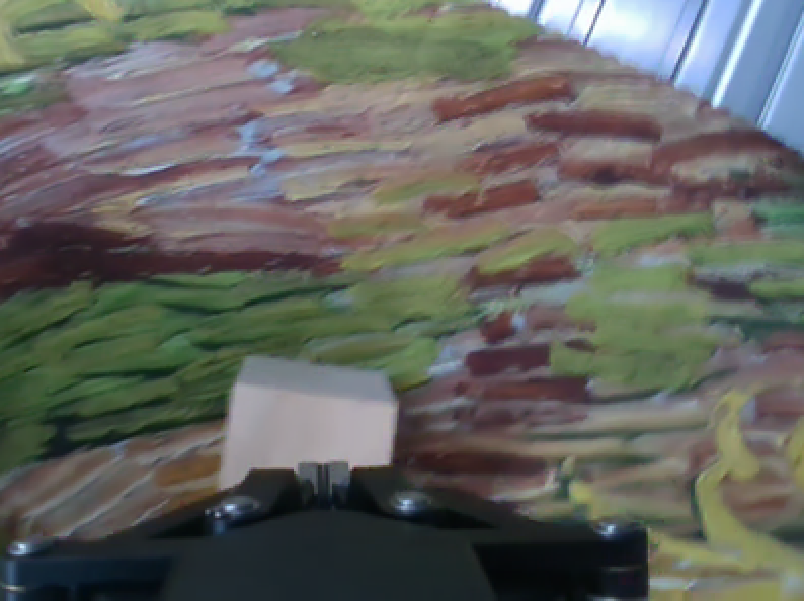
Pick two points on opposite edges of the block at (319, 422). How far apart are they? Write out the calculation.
Physical size: about 6.0 cm
Edge pixels: (227, 422), (395, 422)
Size in the image = 395 - 227 = 168 px
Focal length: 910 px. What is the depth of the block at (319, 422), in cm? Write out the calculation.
Distance = focal length * physical size / size in the image = 910 * 6.0 / 168 = 32.5 cm
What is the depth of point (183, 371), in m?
0.38
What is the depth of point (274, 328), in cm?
38.2
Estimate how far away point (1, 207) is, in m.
0.38
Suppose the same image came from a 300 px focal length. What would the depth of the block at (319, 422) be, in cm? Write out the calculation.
Distance = focal length * physical size / size in the image = 300 * 6.0 / 168 = 10.7 cm
